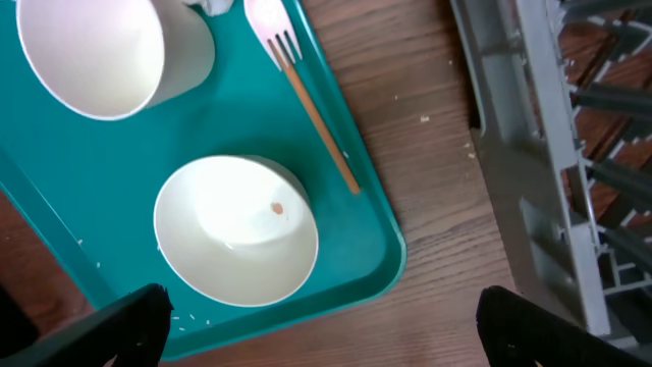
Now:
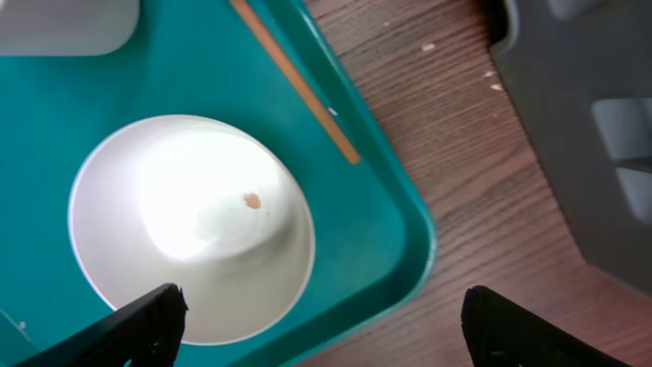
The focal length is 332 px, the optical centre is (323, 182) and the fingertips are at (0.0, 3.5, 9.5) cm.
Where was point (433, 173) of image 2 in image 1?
[414, 209]
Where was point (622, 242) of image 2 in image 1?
[533, 285]
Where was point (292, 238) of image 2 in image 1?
[302, 237]
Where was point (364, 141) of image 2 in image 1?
[364, 179]
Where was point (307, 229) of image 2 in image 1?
[314, 233]
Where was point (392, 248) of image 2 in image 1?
[375, 256]
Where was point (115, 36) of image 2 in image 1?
[198, 78]
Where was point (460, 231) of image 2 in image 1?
[428, 253]
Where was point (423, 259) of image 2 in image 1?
[396, 268]
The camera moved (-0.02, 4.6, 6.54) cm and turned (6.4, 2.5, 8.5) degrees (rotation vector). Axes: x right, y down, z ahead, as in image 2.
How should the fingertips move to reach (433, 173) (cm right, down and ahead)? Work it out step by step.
Same point in image 1: (414, 209)
Lens distortion: small
With the camera's turn undone = (414, 209) rotated by (-6.4, -2.5, -8.5) degrees = (405, 233)
Parallax in y = 233 - 173 = 60 px
Pixels from centre = 233 - 182 = 51 px
Depth = (focal length * move down - pixels from centre * move ahead) / parallax = (332 * 4.6 - 51 * 6.54) / 60 = (1527.2 - 333.54) / 60 = 1193.66 / 60 = 19.9 cm
Right of the camera = (x - centre x) * depth / focal length = (433 - 323) * 19.9 / 332 = 6.6 cm
Down from the camera = (y - centre y) * depth / focal length = (173 - 182) * 19.9 / 332 = -0.5 cm
Offset = (right, down, depth) - fingertips = (6.6, -0.5, 19.9) - (0.0, 3.5, 9.5) = (6.6, -4.0, 10.4) cm
Would closing now pinch that exact spot? no
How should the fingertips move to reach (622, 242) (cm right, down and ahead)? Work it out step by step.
Same point in image 1: (533, 285)
Lens distortion: small
With the camera's turn undone = (533, 285) rotated by (-6.4, -2.5, -8.5) degrees = (536, 292)
Parallax in x = 536 - 622 = -86 px
Pixels from centre = 536 - 323 = 213 px
Depth = (focal length * move right - pixels from centre * move ahead) / parallax = (332 * (-0.02) - 213 * 6.54) / (-86) = (-6.64 - 1393.02) / (-86) = -1399.66 / (-86) = 16.3 cm
Right of the camera: about 14.9 cm
Down from the camera: about 3.0 cm
Offset = (right, down, depth) - fingertips = (14.9, 3.0, 16.3) - (0.0, 3.5, 9.5) = (14.9, -0.5, 6.8) cm
Would closing now pinch that exact spot? no
